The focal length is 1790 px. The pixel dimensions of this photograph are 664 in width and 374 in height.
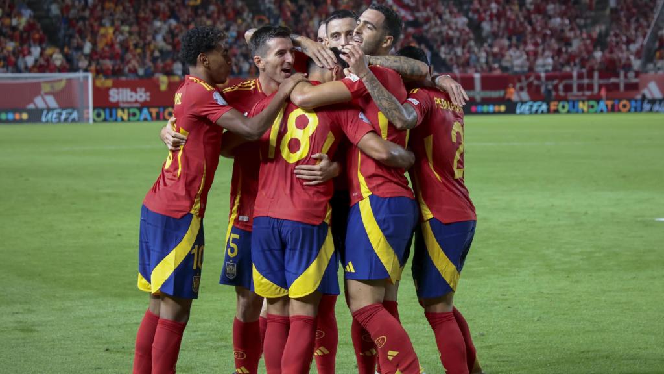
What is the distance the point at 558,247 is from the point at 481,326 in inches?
226

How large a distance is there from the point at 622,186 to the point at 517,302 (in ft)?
45.0

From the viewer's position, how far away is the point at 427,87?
9531 millimetres

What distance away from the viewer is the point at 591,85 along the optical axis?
233 feet

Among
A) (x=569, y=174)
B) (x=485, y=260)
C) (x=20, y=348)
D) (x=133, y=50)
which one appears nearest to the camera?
(x=20, y=348)

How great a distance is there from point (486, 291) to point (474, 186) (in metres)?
13.0

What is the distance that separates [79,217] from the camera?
21.7m

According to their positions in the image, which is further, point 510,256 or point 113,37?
point 113,37

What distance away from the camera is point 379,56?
9.13 m

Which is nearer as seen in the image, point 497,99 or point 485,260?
point 485,260

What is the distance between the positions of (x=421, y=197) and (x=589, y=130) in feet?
135

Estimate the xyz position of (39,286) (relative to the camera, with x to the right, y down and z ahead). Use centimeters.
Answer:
(-237, 80, 1454)

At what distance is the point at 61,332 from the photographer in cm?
1175

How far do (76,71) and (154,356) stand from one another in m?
58.3

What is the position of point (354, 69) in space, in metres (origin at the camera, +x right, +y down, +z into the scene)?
(0.11, -0.55, 8.42)

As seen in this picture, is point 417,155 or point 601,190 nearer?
point 417,155

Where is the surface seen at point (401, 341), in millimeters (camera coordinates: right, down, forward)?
(324, 718, 8312)

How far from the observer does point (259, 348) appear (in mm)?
9680

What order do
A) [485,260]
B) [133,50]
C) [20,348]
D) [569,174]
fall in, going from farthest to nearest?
[133,50] > [569,174] > [485,260] > [20,348]

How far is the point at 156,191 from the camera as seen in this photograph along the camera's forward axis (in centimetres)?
911

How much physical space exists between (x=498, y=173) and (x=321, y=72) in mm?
21641

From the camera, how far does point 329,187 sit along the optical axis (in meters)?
8.80

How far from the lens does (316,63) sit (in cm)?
880
